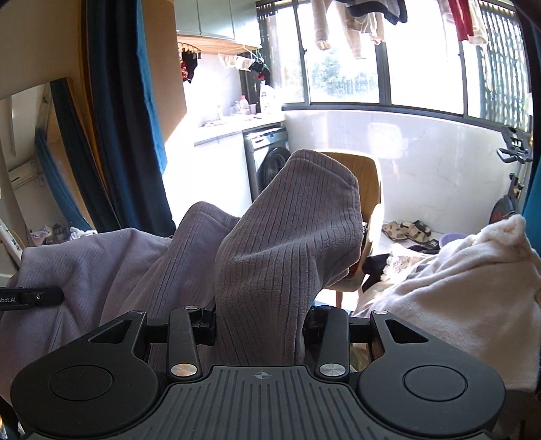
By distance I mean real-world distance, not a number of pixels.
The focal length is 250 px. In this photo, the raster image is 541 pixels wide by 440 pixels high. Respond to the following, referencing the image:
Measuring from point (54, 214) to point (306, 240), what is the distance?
368.6cm

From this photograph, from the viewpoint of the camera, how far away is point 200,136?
1470 millimetres

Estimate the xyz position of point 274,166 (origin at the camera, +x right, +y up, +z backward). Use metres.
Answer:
(0.139, 0.601, -2.151)

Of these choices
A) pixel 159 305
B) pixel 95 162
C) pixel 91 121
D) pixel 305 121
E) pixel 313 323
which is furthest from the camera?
pixel 305 121

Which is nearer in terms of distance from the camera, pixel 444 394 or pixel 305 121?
pixel 444 394

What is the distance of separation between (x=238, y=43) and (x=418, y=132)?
5.535 ft

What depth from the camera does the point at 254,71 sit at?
2078 mm

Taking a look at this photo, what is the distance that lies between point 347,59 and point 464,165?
4.404 ft

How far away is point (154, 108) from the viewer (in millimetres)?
885

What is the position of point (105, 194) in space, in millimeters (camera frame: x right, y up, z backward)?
(-960, 257, -1375)

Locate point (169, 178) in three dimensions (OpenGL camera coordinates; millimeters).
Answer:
(-429, 275, -1152)

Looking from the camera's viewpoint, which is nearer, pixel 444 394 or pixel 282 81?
pixel 444 394

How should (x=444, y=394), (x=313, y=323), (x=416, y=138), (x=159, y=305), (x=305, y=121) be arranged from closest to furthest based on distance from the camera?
(x=444, y=394)
(x=313, y=323)
(x=159, y=305)
(x=416, y=138)
(x=305, y=121)

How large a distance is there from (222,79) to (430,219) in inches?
91.23

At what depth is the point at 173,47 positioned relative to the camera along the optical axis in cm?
93.4

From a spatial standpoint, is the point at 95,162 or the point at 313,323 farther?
the point at 95,162

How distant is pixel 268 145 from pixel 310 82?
2.613 feet

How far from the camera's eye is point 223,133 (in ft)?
5.340

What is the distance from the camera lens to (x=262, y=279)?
0.104m

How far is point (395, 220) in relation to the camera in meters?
2.118

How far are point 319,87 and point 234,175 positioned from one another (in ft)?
3.938

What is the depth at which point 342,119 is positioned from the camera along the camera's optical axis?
1.956m

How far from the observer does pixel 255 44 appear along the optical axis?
75.53 inches
